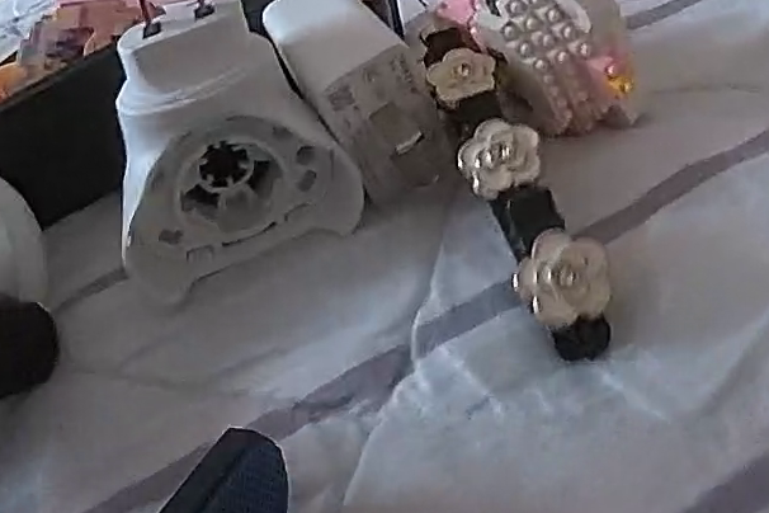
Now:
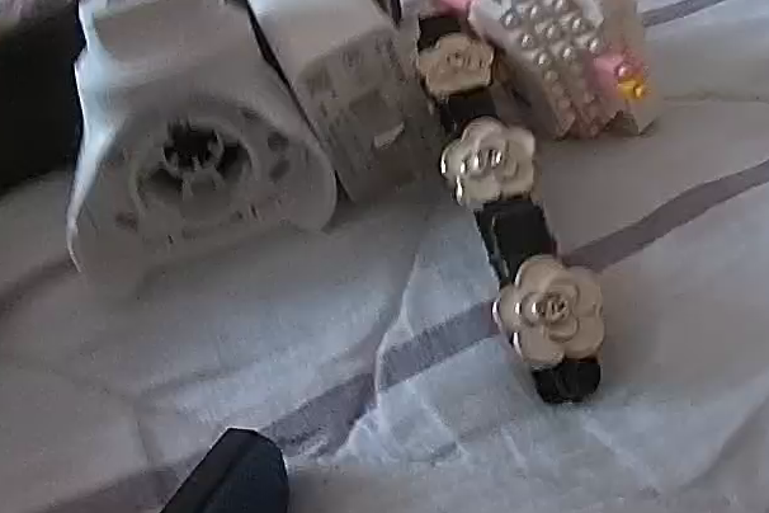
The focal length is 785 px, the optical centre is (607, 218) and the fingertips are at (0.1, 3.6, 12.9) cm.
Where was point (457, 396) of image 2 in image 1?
[487, 357]
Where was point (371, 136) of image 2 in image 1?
[391, 144]
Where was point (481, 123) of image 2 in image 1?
[490, 124]
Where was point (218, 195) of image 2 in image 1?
[251, 208]
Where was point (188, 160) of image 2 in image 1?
[222, 179]
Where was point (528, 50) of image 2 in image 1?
[526, 57]
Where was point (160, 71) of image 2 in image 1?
[195, 98]
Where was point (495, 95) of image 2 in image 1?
[499, 99]
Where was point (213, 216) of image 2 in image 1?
[250, 226]
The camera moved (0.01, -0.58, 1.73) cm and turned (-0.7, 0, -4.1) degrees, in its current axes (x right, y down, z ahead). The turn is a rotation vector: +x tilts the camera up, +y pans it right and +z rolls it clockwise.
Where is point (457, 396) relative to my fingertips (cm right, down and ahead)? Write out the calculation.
In image 1: (487, 357)
Lens distortion: small
With the camera's turn undone = (487, 357) rotated by (0.7, 0, 4.1) degrees = (478, 338)
Shift in y = 338 − 396 = -58 px
Pixels from centre = 338 − 218 = 120 px
Depth = (focal length × move down − pixels from centre × move ahead) / shift = (785 × (-0.58) − 120 × 1.73) / (-58) = (-455.3 − 207.6) / (-58) = -662.9 / (-58) = 11.4 cm
Right of the camera = (x − centre x) × depth / focal length = (457 − 607) × 11.4 / 785 = -2.2 cm
Down from the camera = (y − centre y) × depth / focal length = (396 − 218) × 11.4 / 785 = 2.6 cm
Offset = (right, down, depth) − fingertips = (-2.2, 2.6, 11.4) − (0.1, 3.6, 12.9) = (-2.3, -1.0, -1.5) cm
Between the fingers? maybe
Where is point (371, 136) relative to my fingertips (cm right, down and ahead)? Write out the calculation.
In image 1: (391, 144)
Lens distortion: small
With the camera's turn undone = (391, 144) rotated by (0.7, 0, 4.1) degrees = (397, 119)
Shift in x = 397 − 371 = 26 px
Pixels from centre = 397 − 607 = -210 px
Depth = (focal length × move right − pixels from centre × move ahead) / shift = (785 × 0.01 − (-210) × 1.73) / 26 = (7.85 − (-363.3)) / 26 = 371.15 / 26 = 14.3 cm
Right of the camera ≈ -4.5 cm
Down from the camera ≈ -1.5 cm
Offset = (right, down, depth) − fingertips = (-4.5, -1.5, 14.3) − (0.1, 3.6, 12.9) = (-4.6, -5.1, 1.4) cm
Between the fingers? no
